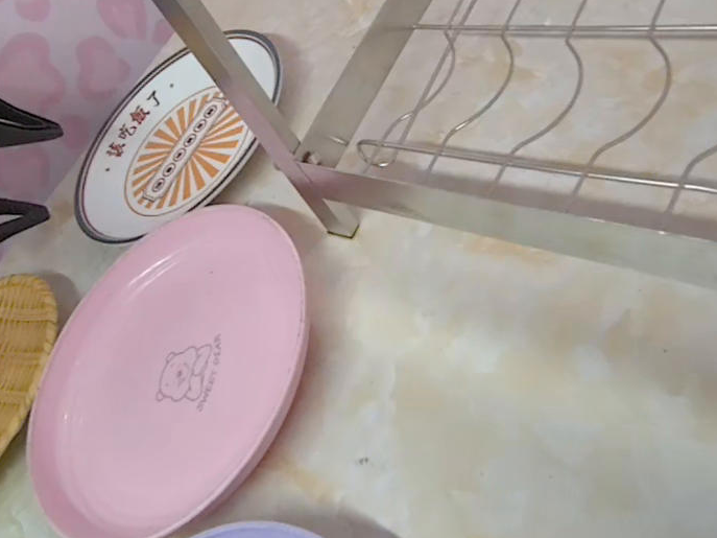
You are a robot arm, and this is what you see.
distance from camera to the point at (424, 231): 391mm.
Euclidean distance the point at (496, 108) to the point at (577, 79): 46mm.
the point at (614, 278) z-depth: 325mm.
